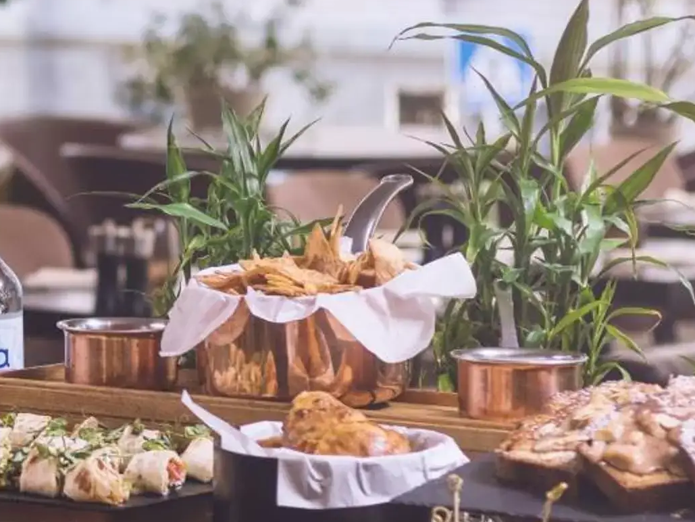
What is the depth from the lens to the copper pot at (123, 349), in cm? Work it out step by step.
Edge pixels: (63, 361), (171, 361)
Physical size across the line of sight ≈ 9.5 cm
Size in pixels = 171 − 63 = 108 px
Focal length ≈ 3940 px
Distance = focal length × physical size / size in pixels = 3940 × 9.5 / 108 = 346.6 cm
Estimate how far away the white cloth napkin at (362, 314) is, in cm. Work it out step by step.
Edge pixels: (166, 324), (474, 294)
Physical size across the line of sight ≈ 26.1 cm
Size in pixels = √((474 − 166)² + (324 − 294)²) = 309 px
Distance = focal length × physical size / size in pixels = 3940 × 26.1 / 309 = 332.8 cm
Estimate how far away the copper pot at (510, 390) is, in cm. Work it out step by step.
Edge pixels: (456, 384), (582, 384)
Physical size across the line of sight ≈ 10.4 cm
Size in pixels = 582 − 456 = 126 px
Distance = focal length × physical size / size in pixels = 3940 × 10.4 / 126 = 325.2 cm
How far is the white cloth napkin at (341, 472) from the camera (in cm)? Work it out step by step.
Edge pixels: (186, 409), (462, 452)
Physical size across the line of sight ≈ 22.0 cm
Size in pixels = √((462 − 186)² + (452 − 409)²) = 279 px
Distance = focal length × physical size / size in pixels = 3940 × 22.0 / 279 = 310.7 cm
